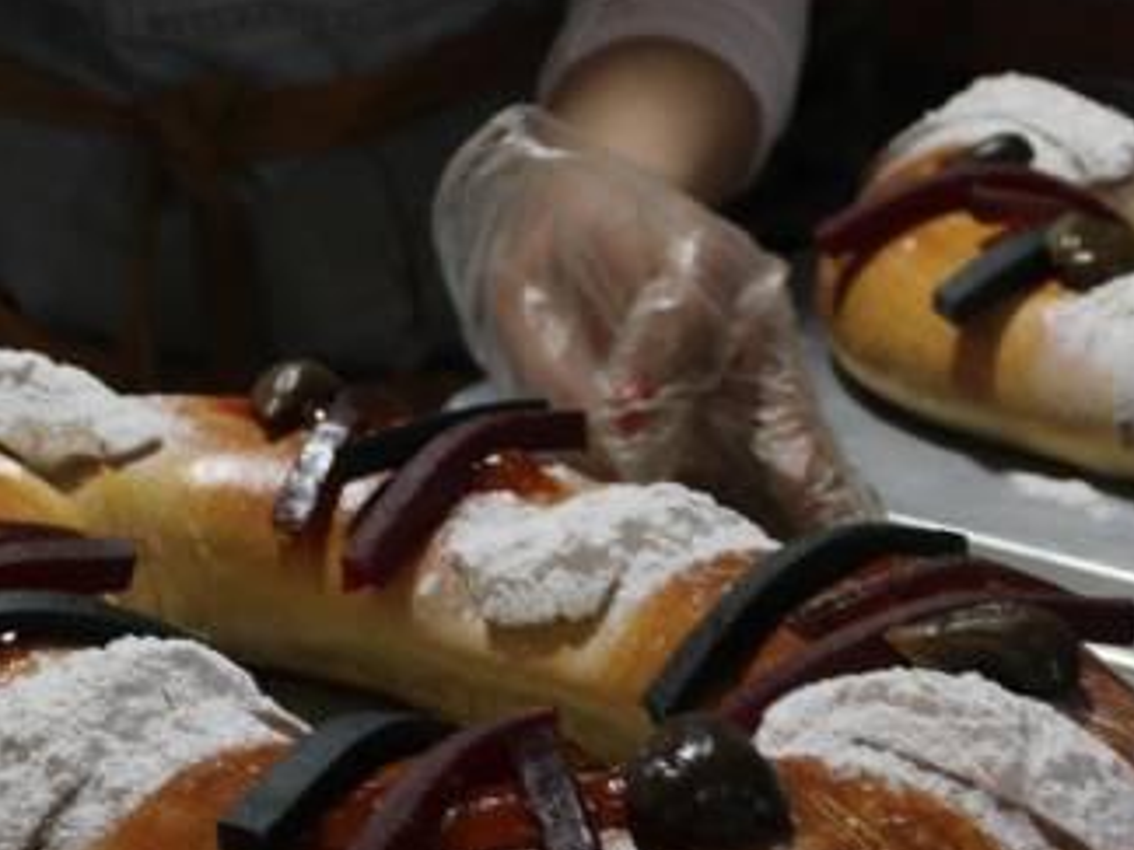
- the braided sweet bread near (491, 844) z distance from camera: 1.14 m
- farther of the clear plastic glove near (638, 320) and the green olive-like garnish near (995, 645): the clear plastic glove
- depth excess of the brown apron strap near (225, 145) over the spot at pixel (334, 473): 0.28 m
